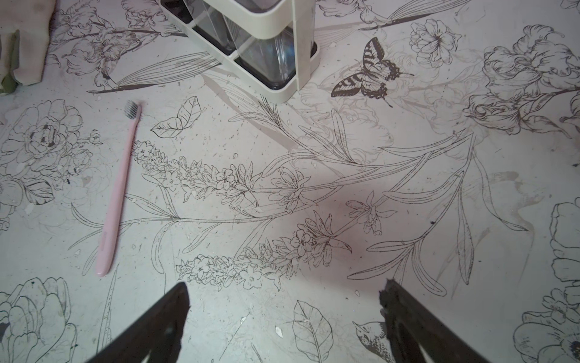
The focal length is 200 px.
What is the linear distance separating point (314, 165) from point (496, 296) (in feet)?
0.608

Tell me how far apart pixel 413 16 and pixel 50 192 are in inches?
18.80

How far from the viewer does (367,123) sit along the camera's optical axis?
221mm

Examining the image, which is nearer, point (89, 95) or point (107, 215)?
point (107, 215)

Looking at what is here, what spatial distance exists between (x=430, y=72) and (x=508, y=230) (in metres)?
0.165

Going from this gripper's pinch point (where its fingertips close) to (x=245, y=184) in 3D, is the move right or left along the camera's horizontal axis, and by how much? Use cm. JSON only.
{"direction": "left", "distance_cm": 4.2}

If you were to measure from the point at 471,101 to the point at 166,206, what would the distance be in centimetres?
34.1

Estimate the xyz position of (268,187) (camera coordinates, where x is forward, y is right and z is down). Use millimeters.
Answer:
(214, -17, 9)

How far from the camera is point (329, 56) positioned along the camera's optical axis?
0.811 ft

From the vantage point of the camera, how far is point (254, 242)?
0.659 feet

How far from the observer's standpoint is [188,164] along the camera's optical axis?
23.0cm

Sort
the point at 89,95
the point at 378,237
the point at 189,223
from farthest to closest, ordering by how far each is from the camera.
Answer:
the point at 89,95 → the point at 189,223 → the point at 378,237

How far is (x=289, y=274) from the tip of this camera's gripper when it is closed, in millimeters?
101

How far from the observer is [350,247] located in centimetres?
19.1

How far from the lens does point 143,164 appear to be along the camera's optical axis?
0.235 metres

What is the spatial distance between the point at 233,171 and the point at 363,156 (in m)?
0.138

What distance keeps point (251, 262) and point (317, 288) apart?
6.5cm

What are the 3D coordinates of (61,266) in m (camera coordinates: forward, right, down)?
(0.215, -0.236, 0.087)

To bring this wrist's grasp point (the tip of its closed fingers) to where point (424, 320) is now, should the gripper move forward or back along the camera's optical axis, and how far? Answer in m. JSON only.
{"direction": "back", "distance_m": 0.025}

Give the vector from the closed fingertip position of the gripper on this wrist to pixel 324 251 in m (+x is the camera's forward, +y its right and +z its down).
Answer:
(0.097, 0.037, 0.013)

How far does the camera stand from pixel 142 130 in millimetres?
248

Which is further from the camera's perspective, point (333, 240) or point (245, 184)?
point (245, 184)

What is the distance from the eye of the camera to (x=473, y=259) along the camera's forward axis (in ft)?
0.586

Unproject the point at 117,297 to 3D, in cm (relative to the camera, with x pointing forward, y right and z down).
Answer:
(20.1, -16.5, 11.0)

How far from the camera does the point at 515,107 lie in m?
0.209

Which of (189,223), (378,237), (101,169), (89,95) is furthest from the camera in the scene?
(89,95)

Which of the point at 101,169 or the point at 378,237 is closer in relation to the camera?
the point at 378,237
